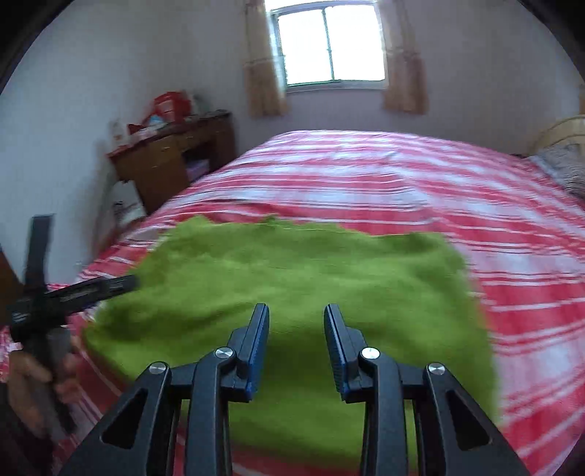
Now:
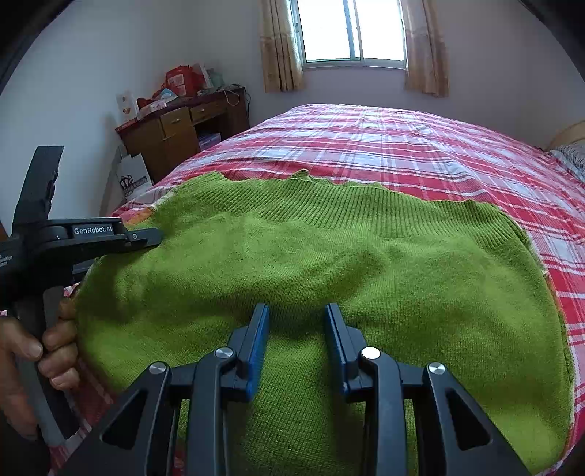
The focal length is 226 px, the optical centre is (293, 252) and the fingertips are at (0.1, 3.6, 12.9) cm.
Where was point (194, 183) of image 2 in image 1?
[180, 227]
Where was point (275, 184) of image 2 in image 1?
[248, 229]
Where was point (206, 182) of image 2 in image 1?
[190, 226]
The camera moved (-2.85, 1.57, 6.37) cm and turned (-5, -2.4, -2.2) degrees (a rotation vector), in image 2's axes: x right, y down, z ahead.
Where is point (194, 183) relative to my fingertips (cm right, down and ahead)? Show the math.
Match in image 1: (180, 227)
Lens distortion: too large to triangulate
Depth ≈ 25.3 cm
Right of the camera ≈ -12.4 cm
Down from the camera ≈ -8.6 cm
Offset = (right, down, depth) - fingertips = (-12.4, -8.6, 25.3) - (0.1, 3.6, 12.9) = (-12.5, -12.2, 12.4) cm
Would the fingertips close on that exact spot? no
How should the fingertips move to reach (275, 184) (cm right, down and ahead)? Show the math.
Match in image 1: (248, 229)
Lens distortion: too large to triangulate
Depth ≈ 25.6 cm
Right of the camera ≈ -2.1 cm
Down from the camera ≈ -8.0 cm
Offset = (right, down, depth) - fingertips = (-2.1, -8.0, 25.6) - (0.1, 3.6, 12.9) = (-2.2, -11.6, 12.7) cm
Would the fingertips close on that exact spot? no
